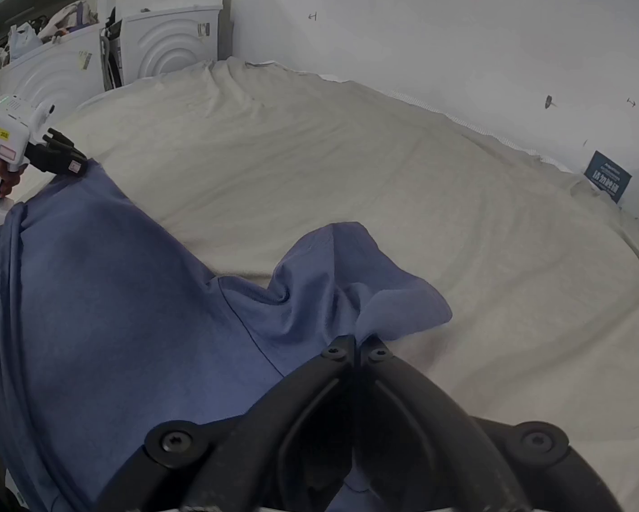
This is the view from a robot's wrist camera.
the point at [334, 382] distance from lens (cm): 7.9
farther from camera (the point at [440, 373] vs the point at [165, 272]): point at [165, 272]
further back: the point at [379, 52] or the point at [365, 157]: point at [379, 52]
